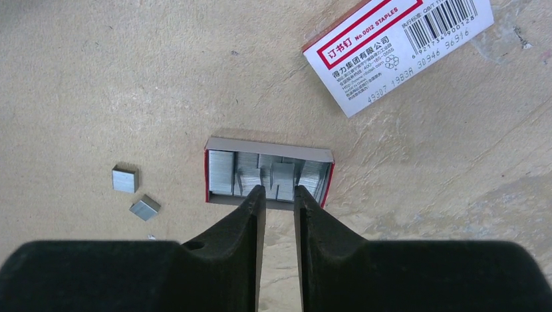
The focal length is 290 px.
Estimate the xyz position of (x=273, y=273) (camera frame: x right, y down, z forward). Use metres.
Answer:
(-0.002, 0.089, 0.216)

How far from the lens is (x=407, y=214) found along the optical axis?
0.18 meters

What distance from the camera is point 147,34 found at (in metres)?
0.13

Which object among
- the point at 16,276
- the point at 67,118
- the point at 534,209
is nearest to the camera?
the point at 16,276

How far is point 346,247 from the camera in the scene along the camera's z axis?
0.07 meters

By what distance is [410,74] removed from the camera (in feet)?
0.41

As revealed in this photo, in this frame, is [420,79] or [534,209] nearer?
[420,79]

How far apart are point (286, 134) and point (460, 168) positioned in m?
0.10

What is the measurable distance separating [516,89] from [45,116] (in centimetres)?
24.2

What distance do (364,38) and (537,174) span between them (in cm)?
14.1

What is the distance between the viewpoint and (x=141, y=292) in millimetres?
31

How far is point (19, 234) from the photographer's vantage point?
0.20 m

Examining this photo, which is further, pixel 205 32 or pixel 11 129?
pixel 11 129

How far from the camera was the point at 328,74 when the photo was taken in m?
0.12

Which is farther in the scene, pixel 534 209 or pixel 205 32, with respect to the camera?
pixel 534 209

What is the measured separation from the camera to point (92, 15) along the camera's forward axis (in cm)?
12.8

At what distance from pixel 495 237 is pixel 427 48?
6.09 inches

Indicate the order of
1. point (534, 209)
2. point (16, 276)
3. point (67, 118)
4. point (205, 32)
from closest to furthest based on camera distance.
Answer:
1. point (16, 276)
2. point (205, 32)
3. point (67, 118)
4. point (534, 209)

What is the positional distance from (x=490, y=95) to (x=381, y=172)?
6.6 cm

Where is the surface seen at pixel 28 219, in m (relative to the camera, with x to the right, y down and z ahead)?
(-0.163, 0.042, 0.192)

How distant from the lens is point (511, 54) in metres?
0.13

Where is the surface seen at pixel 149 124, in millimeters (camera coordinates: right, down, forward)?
(-67, -17, 155)

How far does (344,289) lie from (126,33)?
13.9 cm
